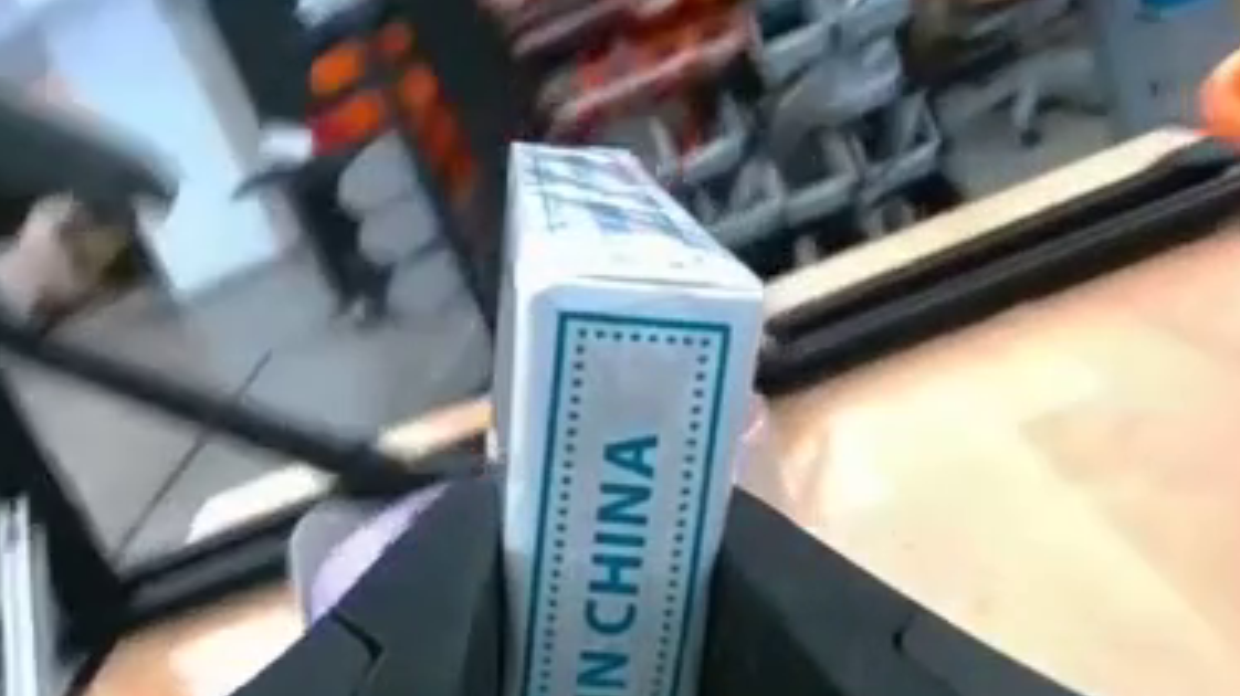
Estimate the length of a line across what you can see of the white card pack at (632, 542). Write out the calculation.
Actual size ≈ 1.7 cm
Edges: (505, 532), (717, 549)
Size in the image = √((717 − 505)² + (549 − 532)²) = 213 px
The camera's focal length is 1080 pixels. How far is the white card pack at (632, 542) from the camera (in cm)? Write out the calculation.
Distance = focal length × actual size ÷ size in the image = 1080 × 1.7 ÷ 213 = 8.6 cm
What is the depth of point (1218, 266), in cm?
51.8
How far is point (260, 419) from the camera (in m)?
0.621
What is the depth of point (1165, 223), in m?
0.552
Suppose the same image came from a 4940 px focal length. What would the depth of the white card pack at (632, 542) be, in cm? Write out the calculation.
Distance = focal length × actual size ÷ size in the image = 4940 × 1.7 ÷ 213 = 39.4 cm
